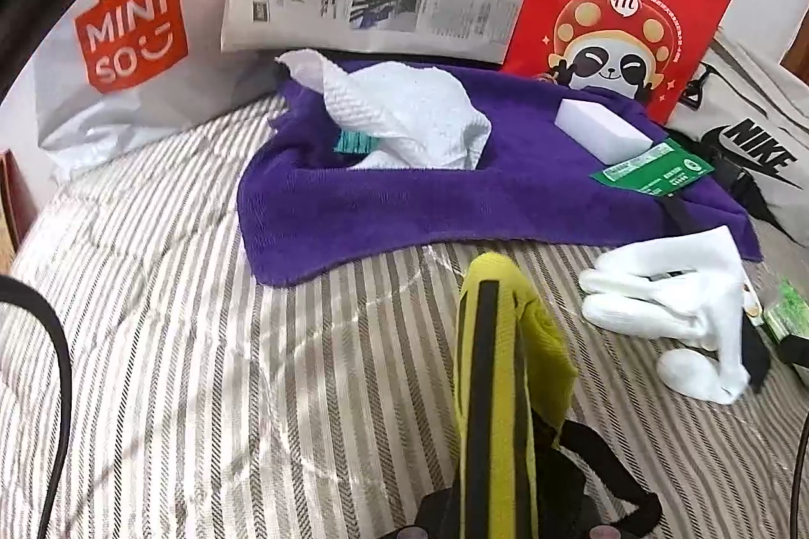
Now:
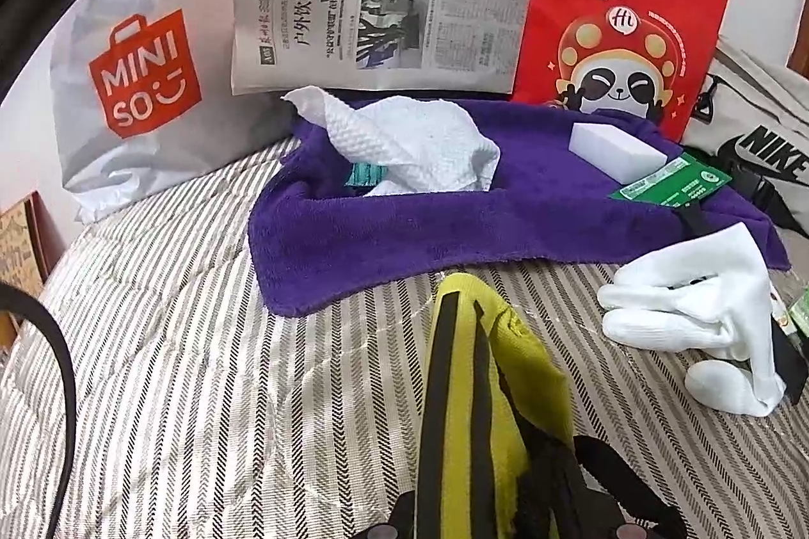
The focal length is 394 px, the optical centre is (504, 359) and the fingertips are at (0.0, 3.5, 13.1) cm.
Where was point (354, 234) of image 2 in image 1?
[346, 206]
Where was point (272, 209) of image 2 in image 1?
[264, 177]
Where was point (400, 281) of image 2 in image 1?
[388, 253]
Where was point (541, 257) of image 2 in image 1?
[528, 238]
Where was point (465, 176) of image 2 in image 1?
[456, 149]
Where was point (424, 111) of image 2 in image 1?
[417, 79]
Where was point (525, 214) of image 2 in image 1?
[515, 194]
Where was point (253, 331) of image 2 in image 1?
[241, 301]
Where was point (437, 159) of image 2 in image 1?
[428, 129]
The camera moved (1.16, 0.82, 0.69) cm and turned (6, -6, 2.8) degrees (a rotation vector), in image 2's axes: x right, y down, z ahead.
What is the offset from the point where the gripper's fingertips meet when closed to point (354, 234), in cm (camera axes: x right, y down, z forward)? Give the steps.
In image 1: (346, 206)
Lens distortion: too large to triangulate
Estimated depth ~ 16.2 cm
Right of the camera ~ -6.8 cm
Down from the camera ~ -5.6 cm
From the fingertips = (right, down, depth) - fingertips = (-6.8, -5.6, 16.2) - (0.0, 3.5, 13.1) = (-6.8, -9.1, 3.1) cm
Between the fingers? no
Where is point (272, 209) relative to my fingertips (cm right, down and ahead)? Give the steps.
In image 1: (264, 177)
Lens distortion: too large to triangulate
Estimated depth ~ 15.0 cm
Right of the camera ~ -10.8 cm
Down from the camera ~ -7.0 cm
From the fingertips = (right, down, depth) - fingertips = (-10.8, -7.0, 15.0) - (0.0, 3.5, 13.1) = (-10.8, -10.5, 1.9) cm
Between the fingers? no
